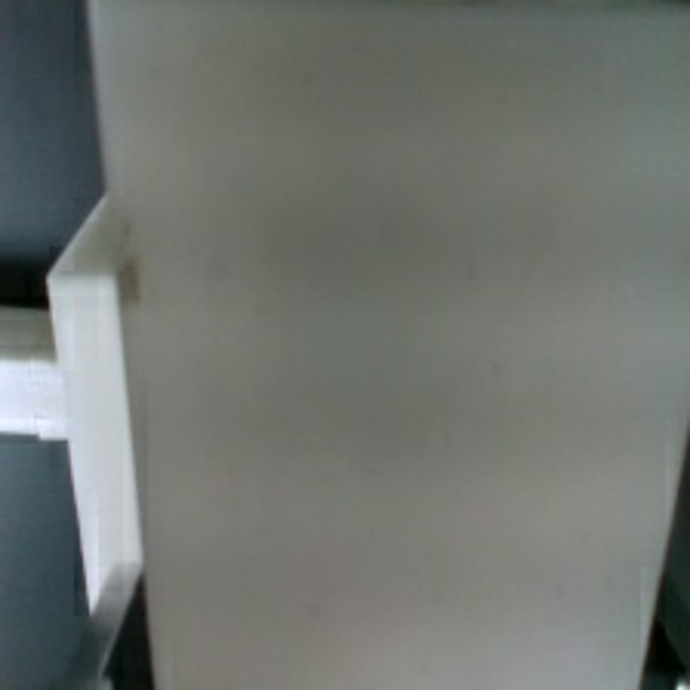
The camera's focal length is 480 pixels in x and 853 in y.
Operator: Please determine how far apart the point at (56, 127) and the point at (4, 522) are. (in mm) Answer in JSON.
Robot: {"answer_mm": 126}
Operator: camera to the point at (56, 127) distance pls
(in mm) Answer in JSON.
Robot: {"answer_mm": 210}
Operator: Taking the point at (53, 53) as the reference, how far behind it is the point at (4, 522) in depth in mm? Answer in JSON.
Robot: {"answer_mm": 52}
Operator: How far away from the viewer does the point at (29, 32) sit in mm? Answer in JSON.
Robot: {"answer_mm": 200}
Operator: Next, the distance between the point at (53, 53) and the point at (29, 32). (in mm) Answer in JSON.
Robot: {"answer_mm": 10}
